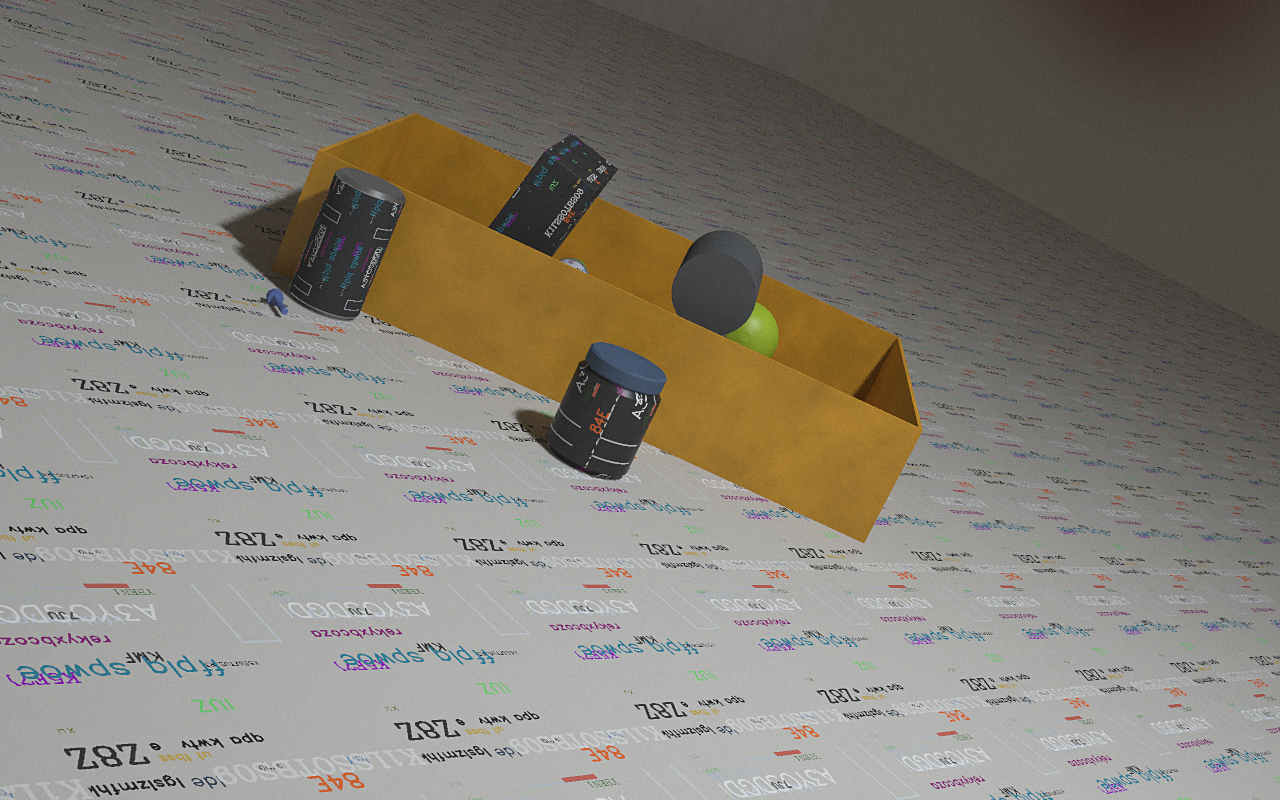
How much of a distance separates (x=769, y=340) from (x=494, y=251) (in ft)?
0.996

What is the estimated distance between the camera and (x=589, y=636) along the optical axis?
115.0cm

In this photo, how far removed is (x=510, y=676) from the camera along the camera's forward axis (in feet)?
3.432

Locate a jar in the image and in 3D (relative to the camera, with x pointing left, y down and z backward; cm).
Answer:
(606,411), at (2.7, 0.9, -143.0)

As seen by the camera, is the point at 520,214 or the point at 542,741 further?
the point at 520,214

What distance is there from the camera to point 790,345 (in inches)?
77.61

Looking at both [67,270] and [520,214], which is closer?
[67,270]

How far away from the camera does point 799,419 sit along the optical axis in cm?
158.4

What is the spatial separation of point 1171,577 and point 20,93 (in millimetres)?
1365

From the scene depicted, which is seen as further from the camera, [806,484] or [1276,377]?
[1276,377]

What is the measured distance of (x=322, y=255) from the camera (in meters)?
1.520

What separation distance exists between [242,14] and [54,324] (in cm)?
166.9

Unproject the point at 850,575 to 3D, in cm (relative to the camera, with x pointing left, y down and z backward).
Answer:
(-18.2, 15.1, -150.3)

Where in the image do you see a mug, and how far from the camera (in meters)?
(718, 282), 1.599 meters

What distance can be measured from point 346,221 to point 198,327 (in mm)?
193

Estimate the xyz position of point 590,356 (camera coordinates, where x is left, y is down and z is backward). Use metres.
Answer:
(0.041, -0.036, -1.442)

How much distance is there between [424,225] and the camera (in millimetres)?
1572

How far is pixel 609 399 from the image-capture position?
1.427 metres

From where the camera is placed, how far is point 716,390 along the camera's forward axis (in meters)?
1.584
